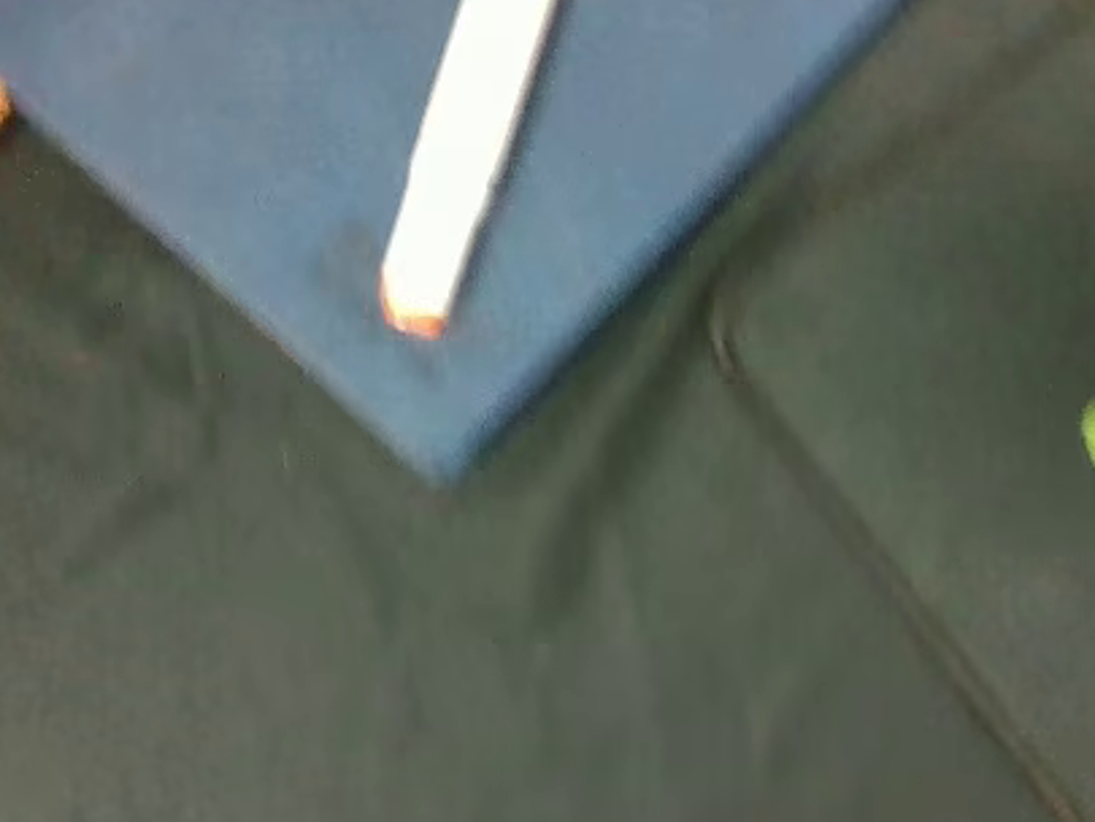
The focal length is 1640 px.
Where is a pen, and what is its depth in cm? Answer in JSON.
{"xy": [490, 93], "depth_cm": 36.6}
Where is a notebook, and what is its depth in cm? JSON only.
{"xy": [231, 55], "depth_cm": 38.0}
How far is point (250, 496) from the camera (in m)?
0.403
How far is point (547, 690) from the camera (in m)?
0.400
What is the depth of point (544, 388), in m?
0.391
